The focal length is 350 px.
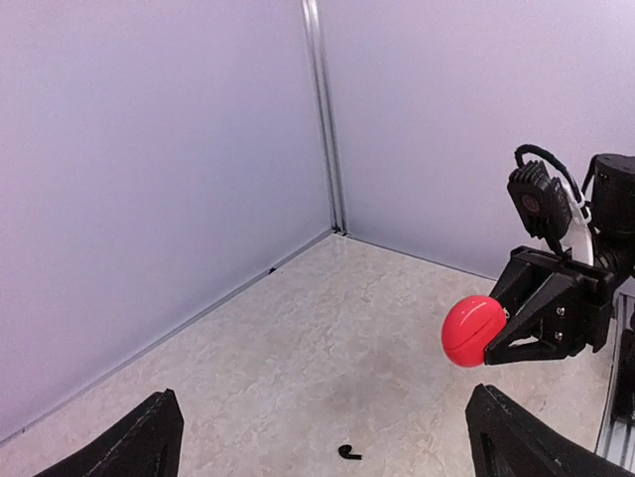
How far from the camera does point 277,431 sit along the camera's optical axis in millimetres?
427

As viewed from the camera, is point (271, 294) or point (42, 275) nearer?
point (42, 275)

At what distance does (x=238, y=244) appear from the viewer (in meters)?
0.751

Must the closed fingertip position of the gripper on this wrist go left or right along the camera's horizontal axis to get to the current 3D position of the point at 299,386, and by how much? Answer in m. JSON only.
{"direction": "left", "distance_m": 0.030}

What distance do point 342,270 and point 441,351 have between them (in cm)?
30.1

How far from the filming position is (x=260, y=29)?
2.137 feet

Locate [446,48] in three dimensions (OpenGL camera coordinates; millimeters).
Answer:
(249, 368, -578)

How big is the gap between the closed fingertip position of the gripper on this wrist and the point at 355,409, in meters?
0.400

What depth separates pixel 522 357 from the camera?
8.15 inches

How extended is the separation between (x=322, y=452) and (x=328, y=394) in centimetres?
9.9

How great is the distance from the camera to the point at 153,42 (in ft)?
1.641

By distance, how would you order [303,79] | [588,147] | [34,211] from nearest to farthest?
1. [34,211]
2. [588,147]
3. [303,79]

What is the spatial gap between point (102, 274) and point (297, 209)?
479 mm

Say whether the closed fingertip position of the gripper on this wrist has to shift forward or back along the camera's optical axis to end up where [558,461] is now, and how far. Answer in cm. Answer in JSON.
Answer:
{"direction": "back", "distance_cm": 4.4}

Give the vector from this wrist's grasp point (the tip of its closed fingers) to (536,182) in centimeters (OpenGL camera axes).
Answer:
(13.8, 8.7, -9.9)

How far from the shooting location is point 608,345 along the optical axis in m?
0.429

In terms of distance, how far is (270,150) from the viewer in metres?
0.755

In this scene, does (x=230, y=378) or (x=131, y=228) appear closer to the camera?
(x=230, y=378)

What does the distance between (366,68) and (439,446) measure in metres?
0.732

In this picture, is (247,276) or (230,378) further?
(247,276)

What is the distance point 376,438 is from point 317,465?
83 millimetres

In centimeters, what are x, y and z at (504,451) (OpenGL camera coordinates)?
(4.9, -5.6, -7.1)

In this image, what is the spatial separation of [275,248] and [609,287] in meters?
0.722

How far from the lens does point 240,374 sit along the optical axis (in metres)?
0.530

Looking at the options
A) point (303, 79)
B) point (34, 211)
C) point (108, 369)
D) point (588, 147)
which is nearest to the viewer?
point (34, 211)

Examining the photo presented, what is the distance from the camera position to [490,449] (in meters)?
0.080

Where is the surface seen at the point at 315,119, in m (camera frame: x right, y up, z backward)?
(-0.008, 0.294, -0.833)
